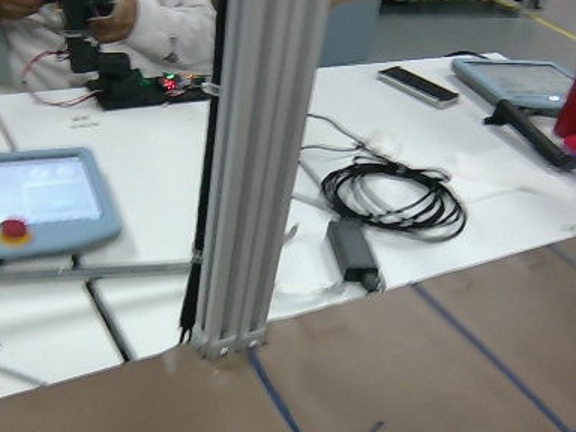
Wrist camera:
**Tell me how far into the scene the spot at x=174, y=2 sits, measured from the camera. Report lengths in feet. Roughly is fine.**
about 5 feet

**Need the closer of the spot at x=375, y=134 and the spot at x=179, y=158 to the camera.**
the spot at x=179, y=158

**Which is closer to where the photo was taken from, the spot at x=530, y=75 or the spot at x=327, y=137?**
the spot at x=327, y=137

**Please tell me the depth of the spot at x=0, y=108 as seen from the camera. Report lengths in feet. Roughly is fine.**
about 4 feet

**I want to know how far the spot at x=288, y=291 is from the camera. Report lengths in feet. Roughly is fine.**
about 3 feet

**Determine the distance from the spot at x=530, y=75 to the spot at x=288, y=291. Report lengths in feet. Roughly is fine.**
about 3 feet

